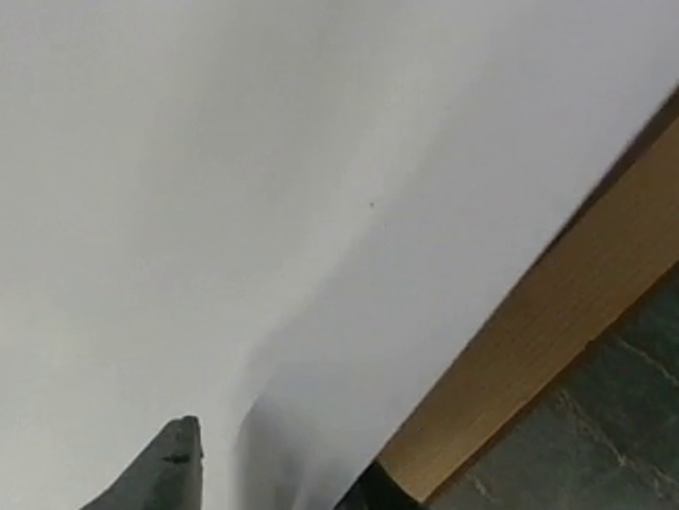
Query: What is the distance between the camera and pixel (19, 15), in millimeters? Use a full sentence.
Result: The camera is separated from pixel (19, 15) by 230 millimeters.
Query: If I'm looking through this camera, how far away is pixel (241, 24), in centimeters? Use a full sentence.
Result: Pixel (241, 24) lies at roughly 18.7 centimeters from the camera.
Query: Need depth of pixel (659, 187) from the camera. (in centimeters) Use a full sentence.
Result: Along the camera's viewing axis, pixel (659, 187) is 13.8 centimeters out.
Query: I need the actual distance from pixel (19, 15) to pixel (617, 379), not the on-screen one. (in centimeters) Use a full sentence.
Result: The direct distance between pixel (19, 15) and pixel (617, 379) works out to 16.9 centimeters.
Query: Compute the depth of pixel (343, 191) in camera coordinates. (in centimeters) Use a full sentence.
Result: From where the picture was taken, pixel (343, 191) is about 17.4 centimeters away.
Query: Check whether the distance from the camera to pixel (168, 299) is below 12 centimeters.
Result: no
